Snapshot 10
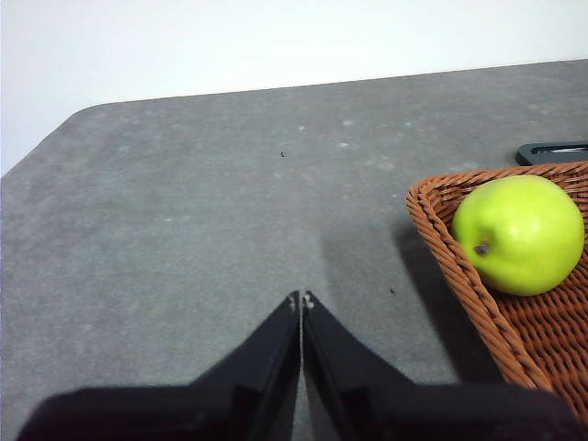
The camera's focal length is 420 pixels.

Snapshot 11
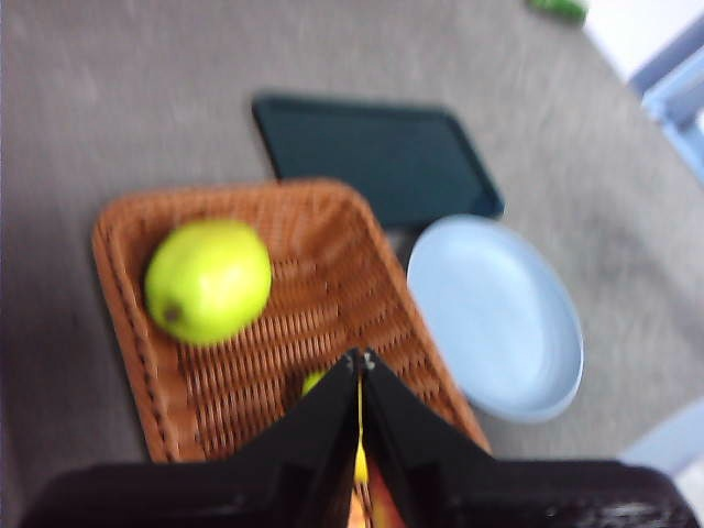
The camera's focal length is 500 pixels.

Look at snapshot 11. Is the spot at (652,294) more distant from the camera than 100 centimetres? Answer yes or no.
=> No
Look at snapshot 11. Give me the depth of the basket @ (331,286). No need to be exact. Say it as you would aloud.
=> Forty-one centimetres
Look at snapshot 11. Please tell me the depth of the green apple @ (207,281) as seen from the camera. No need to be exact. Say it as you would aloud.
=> Twenty-eight centimetres
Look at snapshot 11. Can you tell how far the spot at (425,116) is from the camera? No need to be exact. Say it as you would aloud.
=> Sixty centimetres
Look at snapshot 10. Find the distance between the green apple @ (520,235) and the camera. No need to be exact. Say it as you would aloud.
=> Twenty-three centimetres
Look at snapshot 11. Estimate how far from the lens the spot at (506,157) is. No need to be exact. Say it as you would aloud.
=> Sixty-four centimetres
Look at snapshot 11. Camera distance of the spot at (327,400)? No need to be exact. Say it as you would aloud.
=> Ten centimetres
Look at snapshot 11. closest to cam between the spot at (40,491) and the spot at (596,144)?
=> The spot at (40,491)
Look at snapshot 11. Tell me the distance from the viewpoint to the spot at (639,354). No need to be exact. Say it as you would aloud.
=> Fifty-eight centimetres
